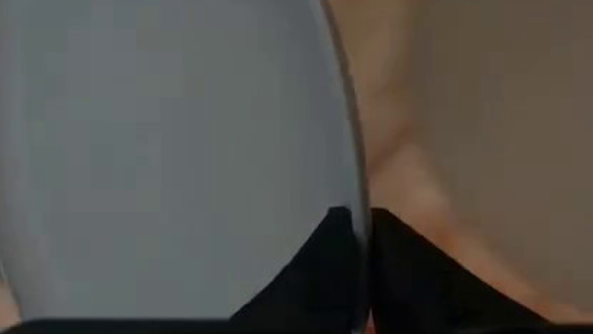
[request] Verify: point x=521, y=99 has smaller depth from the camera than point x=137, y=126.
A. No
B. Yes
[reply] A
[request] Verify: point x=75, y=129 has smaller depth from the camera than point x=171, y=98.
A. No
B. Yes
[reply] A
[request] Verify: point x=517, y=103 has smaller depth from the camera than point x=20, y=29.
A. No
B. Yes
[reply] A
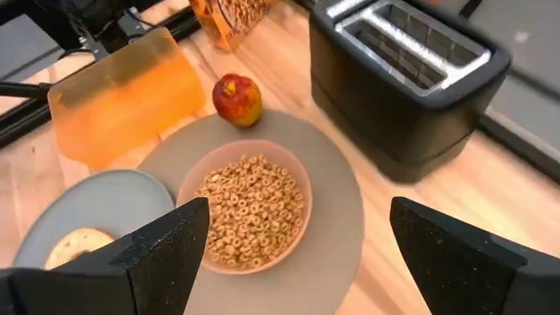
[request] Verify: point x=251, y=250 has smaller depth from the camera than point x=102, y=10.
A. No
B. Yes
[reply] B
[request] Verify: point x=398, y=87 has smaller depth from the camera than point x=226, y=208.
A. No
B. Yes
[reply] B
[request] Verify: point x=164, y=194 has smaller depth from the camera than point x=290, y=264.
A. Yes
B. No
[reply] B
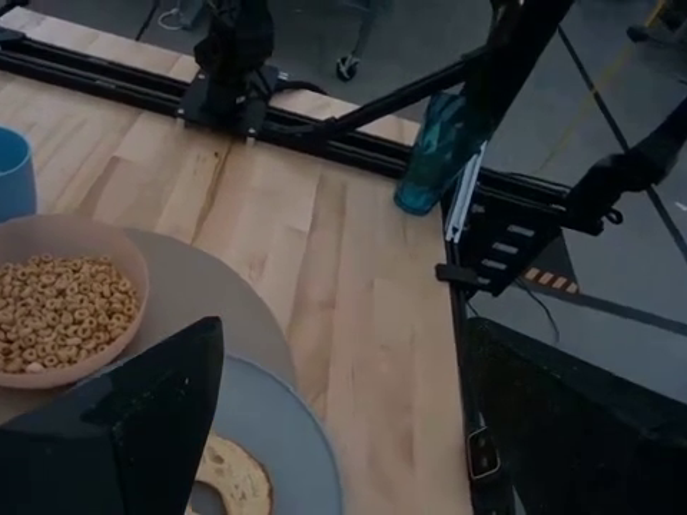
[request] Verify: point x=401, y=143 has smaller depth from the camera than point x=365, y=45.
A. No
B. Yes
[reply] B
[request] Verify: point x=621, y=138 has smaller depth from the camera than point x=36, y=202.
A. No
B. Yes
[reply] A
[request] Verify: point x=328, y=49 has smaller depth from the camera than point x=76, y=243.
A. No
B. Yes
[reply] A
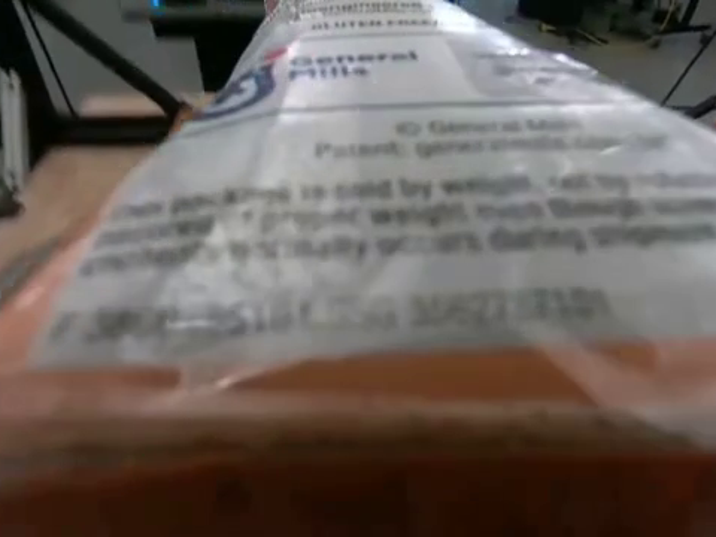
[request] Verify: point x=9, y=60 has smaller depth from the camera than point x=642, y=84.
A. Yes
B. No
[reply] A
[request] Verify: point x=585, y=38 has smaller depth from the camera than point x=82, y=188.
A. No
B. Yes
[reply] A
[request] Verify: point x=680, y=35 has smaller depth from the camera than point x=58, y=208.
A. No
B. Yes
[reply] A
